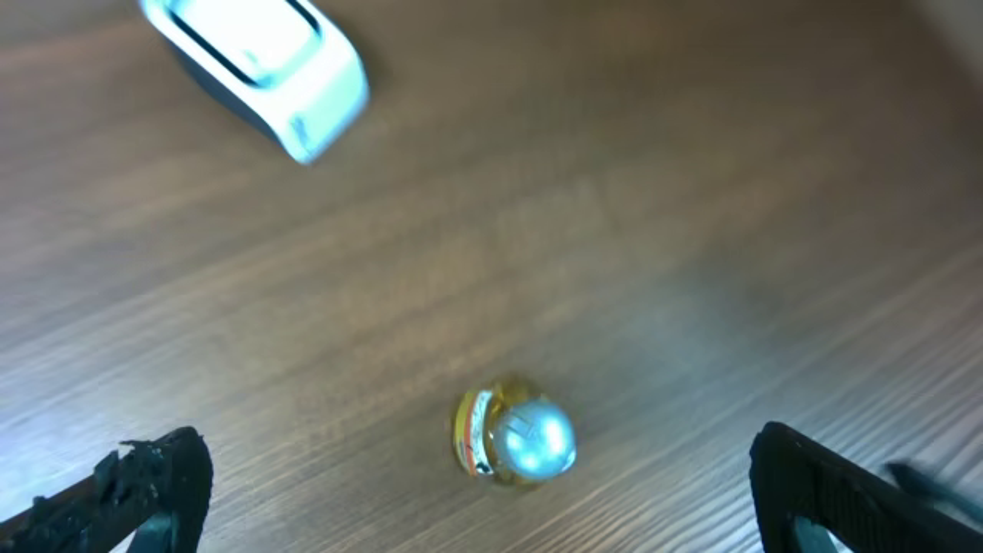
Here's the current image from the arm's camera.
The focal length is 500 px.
In the image seen by the wrist camera, must the arm shift upward or downward to aim at the white barcode scanner @ (264, 52)? Tell me briefly. -> Needs to go up.
tcp to the white barcode scanner @ (264, 52) along the approach axis, how far
Tell me briefly. -> About 306mm.
Is the white barcode scanner @ (264, 52) left or right of the robot hand? Tell me briefly. -> Looks like left.
